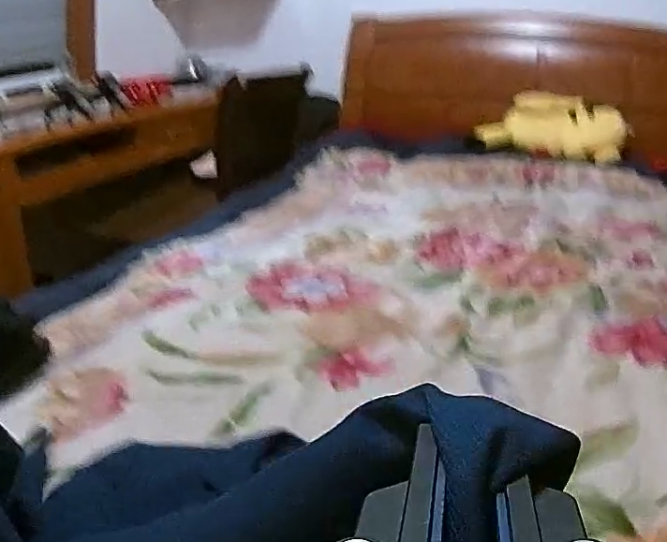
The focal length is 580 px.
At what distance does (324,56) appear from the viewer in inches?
81.96

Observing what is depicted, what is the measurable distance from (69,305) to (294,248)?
1.420 feet

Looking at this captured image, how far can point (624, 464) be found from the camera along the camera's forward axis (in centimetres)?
45.5

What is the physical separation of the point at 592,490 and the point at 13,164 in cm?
146.0

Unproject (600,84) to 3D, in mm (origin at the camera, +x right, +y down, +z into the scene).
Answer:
(810, -598, 1633)

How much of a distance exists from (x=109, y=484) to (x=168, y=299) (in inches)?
17.96

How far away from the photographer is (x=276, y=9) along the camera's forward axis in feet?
6.917

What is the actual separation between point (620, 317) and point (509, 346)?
183 millimetres

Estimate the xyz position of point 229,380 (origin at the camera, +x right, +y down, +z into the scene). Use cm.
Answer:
(-12.1, 12.2, 65.4)

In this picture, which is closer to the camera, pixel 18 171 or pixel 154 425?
pixel 154 425

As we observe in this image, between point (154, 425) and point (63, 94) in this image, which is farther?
point (63, 94)

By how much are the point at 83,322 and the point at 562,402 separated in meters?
0.662

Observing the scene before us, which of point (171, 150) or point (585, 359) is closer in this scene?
point (585, 359)

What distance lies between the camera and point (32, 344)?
0.708 m

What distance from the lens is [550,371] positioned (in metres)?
0.630

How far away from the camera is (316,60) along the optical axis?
2.101 metres

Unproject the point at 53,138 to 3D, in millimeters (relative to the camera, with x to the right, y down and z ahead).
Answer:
(-778, -357, 1442)

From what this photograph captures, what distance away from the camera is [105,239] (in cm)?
150.0

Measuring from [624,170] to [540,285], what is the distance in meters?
0.877

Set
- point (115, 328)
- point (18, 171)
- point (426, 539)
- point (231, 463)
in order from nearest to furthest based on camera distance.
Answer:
point (426, 539) → point (231, 463) → point (115, 328) → point (18, 171)

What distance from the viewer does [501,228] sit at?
1178mm

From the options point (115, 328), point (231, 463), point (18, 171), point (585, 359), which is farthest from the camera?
point (18, 171)

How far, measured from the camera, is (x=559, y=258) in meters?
0.986
